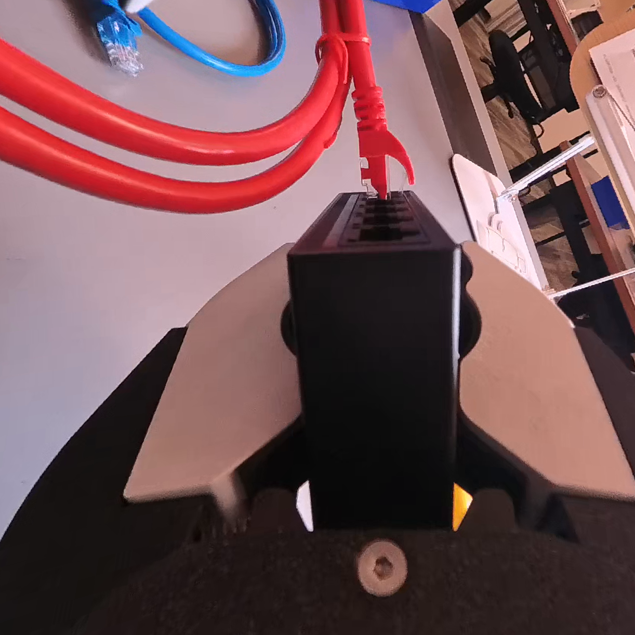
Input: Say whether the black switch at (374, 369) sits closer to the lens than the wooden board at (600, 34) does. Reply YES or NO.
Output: YES.
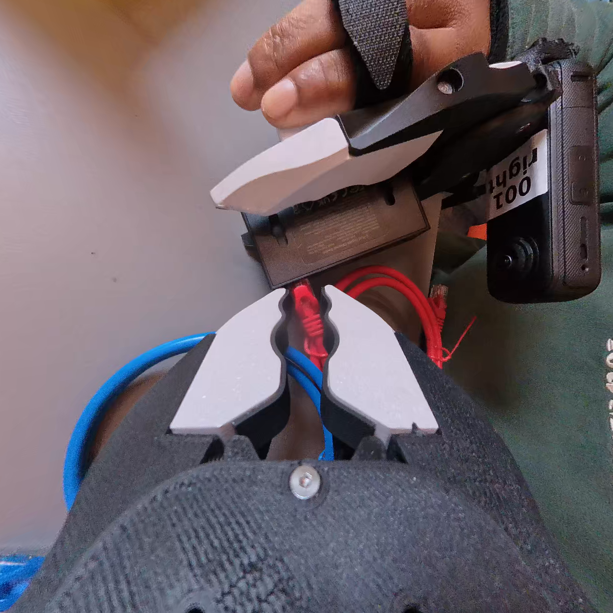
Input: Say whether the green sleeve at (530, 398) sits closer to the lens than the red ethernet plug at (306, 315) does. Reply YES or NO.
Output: NO.
